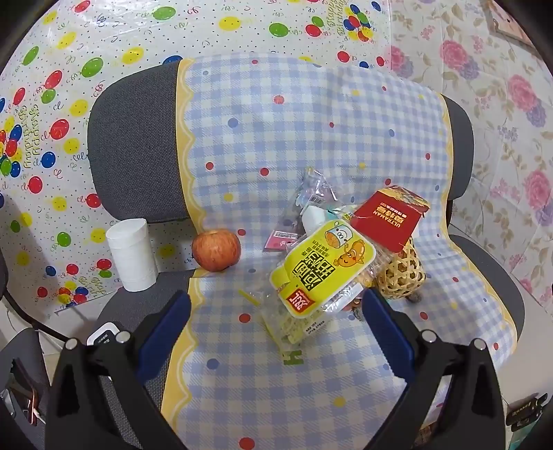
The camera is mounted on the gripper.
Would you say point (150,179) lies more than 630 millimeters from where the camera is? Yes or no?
no
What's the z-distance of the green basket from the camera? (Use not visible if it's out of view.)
not visible
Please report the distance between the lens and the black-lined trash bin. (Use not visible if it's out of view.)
not visible
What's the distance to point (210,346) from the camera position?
around 229 millimeters
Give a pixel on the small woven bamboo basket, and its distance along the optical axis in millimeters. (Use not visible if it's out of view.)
(401,277), 220 millimeters
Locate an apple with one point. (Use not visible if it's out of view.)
(216,249)
